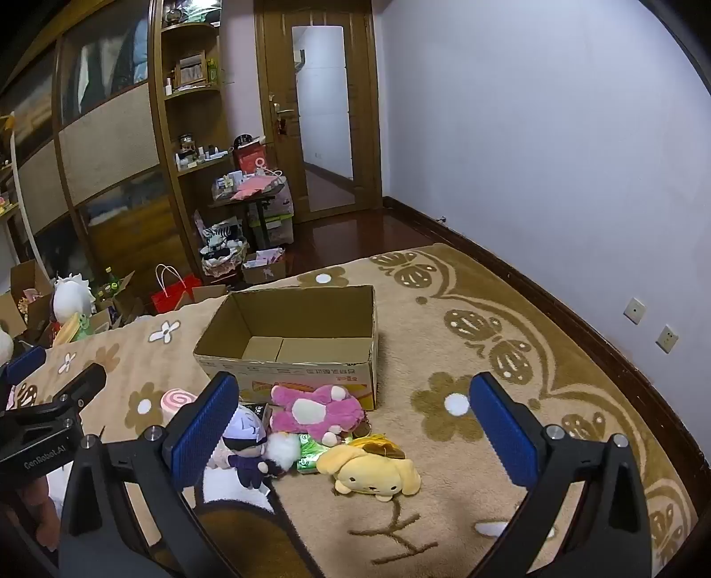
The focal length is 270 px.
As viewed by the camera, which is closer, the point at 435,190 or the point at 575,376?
the point at 575,376

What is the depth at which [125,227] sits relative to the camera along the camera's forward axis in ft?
3.78

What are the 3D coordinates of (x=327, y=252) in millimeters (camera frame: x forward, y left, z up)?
(1783, 179, 279)

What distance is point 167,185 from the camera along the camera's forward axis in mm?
1105

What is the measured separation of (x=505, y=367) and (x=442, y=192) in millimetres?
1529

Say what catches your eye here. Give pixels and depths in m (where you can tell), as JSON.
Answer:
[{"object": "green packet", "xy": [311, 454]}, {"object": "empty cardboard box", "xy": [307, 369], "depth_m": 0.303}, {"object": "yellow dog plush", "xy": [378, 471], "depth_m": 0.245}, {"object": "pink bear plush", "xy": [316, 409], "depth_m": 0.306}, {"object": "wall", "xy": [556, 156], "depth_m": 0.832}, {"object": "pink swirl-roll plush", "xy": [178, 398], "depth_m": 0.328}]

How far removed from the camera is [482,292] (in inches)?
22.47

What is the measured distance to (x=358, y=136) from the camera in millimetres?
1948

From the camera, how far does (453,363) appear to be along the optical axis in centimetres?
40.7

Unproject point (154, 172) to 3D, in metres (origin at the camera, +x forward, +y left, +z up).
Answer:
(1.095, 1.099, 0.672)

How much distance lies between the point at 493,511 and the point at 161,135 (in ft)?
5.62

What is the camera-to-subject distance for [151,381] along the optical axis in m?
0.41

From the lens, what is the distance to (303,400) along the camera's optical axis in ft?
1.03

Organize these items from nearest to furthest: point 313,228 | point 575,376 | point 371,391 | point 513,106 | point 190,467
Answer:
point 190,467 < point 371,391 < point 575,376 < point 513,106 < point 313,228

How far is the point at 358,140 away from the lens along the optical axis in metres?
1.97

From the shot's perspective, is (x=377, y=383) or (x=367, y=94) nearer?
(x=377, y=383)

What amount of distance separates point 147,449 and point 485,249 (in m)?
1.66

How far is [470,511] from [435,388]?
19.0cm
